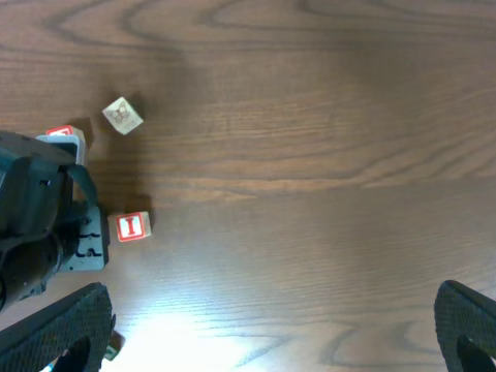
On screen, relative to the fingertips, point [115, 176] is higher.
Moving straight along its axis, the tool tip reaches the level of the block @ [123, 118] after 12.7 in.
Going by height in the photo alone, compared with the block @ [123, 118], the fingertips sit lower.
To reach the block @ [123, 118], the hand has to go left.
